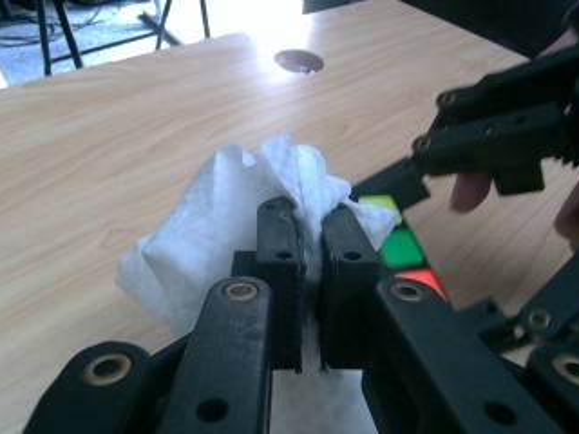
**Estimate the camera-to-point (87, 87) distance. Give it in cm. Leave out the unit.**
31

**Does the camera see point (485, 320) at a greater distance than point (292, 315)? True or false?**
True

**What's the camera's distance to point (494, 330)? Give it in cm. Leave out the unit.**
12

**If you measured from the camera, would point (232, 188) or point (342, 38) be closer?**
point (232, 188)

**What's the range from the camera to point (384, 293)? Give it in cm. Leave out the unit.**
7

